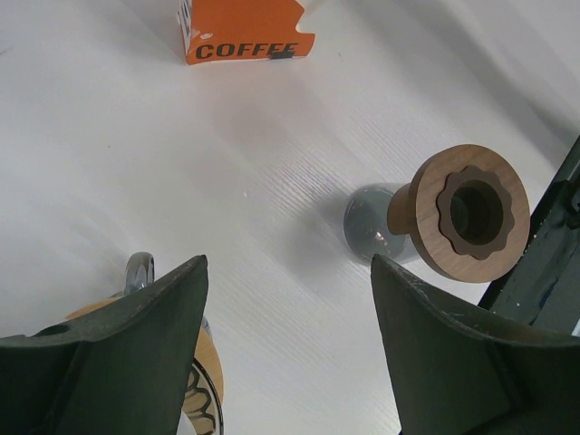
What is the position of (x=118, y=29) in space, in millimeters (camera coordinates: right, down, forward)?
(-163, -178, 327)

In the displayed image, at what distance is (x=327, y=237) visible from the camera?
36.9cm

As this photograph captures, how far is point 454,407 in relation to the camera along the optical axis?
7.4 centimetres

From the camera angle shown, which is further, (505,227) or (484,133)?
(484,133)

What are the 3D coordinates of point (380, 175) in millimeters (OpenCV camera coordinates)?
(96, -50, 392)

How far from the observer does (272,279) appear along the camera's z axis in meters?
0.349

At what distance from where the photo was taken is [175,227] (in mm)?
327

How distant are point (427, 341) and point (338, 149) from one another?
31.1 cm

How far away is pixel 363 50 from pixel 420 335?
38.1cm

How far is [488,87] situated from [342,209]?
0.262m

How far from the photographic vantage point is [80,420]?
0.065 meters

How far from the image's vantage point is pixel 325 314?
36.2 cm

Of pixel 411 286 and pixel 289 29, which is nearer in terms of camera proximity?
pixel 411 286

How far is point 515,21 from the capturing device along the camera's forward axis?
468mm

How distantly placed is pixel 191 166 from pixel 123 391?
0.922ft

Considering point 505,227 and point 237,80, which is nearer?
point 505,227

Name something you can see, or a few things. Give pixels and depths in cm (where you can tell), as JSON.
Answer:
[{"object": "orange box", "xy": [242, 35], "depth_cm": 31.1}, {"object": "wooden ring", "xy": [467, 213]}]

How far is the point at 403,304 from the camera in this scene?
0.351 ft
